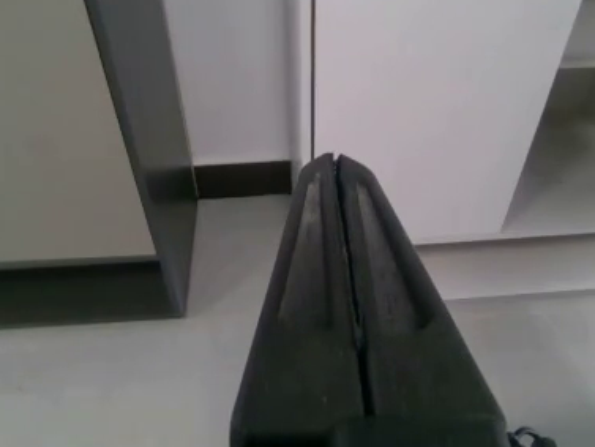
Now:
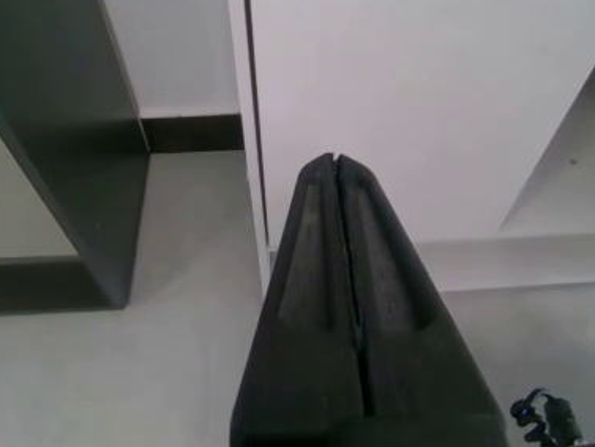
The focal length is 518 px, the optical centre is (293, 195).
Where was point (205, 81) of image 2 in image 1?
[249, 134]
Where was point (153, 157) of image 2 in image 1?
[201, 202]
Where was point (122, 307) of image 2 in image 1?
[181, 320]
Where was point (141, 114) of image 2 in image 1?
[194, 162]
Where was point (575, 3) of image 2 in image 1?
[532, 29]
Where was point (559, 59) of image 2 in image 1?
[527, 71]
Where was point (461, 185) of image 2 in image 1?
[467, 184]
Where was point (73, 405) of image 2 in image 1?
[141, 400]
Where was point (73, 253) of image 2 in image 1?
[151, 257]
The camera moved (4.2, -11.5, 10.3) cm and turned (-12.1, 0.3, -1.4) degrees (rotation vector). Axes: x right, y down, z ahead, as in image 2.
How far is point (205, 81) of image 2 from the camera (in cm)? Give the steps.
In image 1: (249, 134)
Lens distortion: small
Corrected for the turn = (249, 134) rotated by (12.1, -0.3, 1.4) degrees = (247, 17)
Shift in y = 17 - 81 = -64 px
Pixels from centre = 17 - 195 = -178 px
Depth = (focal length · move down - pixels from centre · move ahead) / shift = (518 · (-11.5) - (-178) · 10.3) / (-64) = (-5957 - (-1833.4)) / (-64) = -4123.6 / (-64) = 64.4 cm
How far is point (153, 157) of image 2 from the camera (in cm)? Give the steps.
In image 1: (201, 202)
Lens distortion: small
Corrected for the turn = (201, 202) rotated by (12.1, -0.3, 1.4) degrees = (198, 89)
Shift in y = 89 - 157 = -68 px
Pixels from centre = 89 - 195 = -106 px
Depth = (focal length · move down - pixels from centre · move ahead) / shift = (518 · (-11.5) - (-106) · 10.3) / (-68) = (-5957 - (-1091.8)) / (-68) = -4865.2 / (-68) = 71.5 cm
